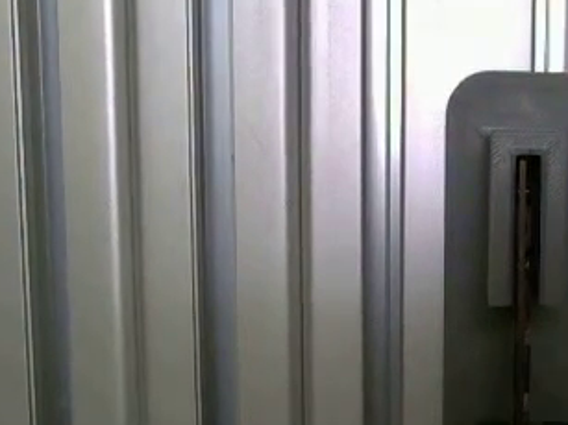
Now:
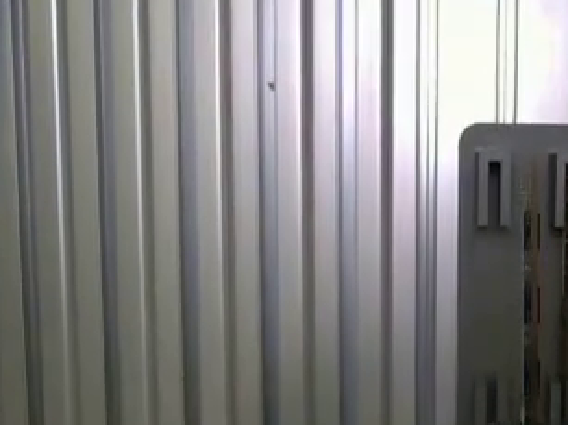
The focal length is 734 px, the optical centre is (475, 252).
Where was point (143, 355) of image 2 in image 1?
out of view
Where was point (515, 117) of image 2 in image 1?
out of view
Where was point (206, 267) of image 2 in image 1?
out of view
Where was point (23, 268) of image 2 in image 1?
out of view
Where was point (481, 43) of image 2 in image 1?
out of view
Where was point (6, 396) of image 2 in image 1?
out of view
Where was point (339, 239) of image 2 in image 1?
[200, 315]
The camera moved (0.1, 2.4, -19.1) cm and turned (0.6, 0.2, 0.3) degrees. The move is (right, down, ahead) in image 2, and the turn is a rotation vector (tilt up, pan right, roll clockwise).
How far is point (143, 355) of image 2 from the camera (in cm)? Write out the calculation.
In image 1: out of view, so can't triangulate
Depth by eye ≈ 36.7 cm
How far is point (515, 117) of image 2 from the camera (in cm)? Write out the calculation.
In image 1: out of view, so can't triangulate
Depth by eye ≈ 35.9 cm
